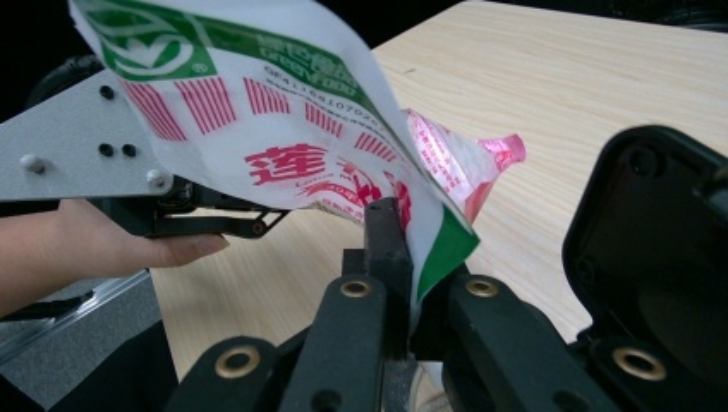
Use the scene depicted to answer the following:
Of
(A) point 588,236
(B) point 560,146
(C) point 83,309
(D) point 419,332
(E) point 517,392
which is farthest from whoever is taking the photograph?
(C) point 83,309

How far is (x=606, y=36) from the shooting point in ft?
1.42

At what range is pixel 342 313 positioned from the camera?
65 millimetres

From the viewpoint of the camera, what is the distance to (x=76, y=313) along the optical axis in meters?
1.22

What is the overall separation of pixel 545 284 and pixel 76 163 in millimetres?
256

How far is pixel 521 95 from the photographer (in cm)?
39.5

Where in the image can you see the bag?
(284, 129)

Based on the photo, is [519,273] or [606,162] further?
[519,273]

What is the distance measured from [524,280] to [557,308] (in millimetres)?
26

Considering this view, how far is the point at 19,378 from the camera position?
1.09m

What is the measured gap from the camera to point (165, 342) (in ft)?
1.44

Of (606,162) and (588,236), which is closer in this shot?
(606,162)

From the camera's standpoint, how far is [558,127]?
345 mm

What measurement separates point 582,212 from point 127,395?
18.58 inches

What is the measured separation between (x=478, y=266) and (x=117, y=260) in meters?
0.23

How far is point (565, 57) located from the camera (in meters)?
0.42

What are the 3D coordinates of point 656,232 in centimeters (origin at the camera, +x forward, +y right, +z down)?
(10.3, 8.2, 0.8)

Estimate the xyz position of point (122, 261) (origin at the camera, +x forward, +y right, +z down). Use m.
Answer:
(0.210, -0.136, 0.032)
